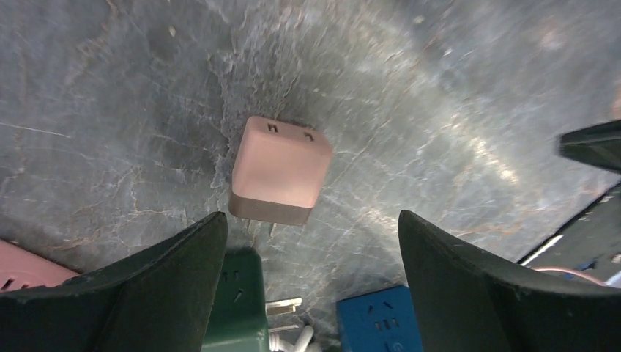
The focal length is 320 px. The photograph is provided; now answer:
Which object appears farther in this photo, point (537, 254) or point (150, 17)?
point (537, 254)

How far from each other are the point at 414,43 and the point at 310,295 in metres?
0.179

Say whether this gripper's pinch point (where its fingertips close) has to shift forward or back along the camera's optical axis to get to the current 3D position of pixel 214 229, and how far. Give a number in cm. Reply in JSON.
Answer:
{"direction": "back", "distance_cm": 2.2}

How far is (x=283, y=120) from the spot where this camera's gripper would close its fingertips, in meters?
0.050

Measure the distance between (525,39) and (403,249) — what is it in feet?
0.422

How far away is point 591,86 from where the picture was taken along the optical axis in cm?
18.9

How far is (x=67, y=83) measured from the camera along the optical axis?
5.12 inches

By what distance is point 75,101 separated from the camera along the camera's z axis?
0.134 m

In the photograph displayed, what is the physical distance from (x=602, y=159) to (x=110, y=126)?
0.207 meters

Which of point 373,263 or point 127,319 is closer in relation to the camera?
point 127,319

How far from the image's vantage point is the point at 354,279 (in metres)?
0.233

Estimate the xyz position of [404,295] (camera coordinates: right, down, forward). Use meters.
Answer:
(0.068, 0.091, 0.242)

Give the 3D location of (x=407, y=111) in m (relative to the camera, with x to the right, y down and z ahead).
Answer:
(0.050, -0.035, 0.171)

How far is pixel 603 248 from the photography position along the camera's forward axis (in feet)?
0.925

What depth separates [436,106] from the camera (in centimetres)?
17.3

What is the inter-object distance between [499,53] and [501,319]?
0.148 metres

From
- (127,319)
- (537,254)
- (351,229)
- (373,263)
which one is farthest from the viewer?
(537,254)

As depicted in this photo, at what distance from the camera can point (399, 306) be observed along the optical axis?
234 millimetres

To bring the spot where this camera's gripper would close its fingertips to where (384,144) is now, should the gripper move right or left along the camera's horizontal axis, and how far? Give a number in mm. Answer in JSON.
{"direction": "right", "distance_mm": 41}

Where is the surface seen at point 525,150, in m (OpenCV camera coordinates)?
(0.137, -0.017, 0.204)

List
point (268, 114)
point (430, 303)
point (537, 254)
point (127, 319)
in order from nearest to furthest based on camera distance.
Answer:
1. point (127, 319)
2. point (430, 303)
3. point (268, 114)
4. point (537, 254)

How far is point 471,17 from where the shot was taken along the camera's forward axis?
15.2 centimetres

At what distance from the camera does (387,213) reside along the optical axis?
0.206m

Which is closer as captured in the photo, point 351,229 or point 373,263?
point 351,229

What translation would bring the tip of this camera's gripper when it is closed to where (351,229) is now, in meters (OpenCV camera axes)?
(0.026, 0.016, 0.058)

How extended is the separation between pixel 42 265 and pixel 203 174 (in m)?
0.097

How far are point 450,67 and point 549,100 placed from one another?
0.247ft
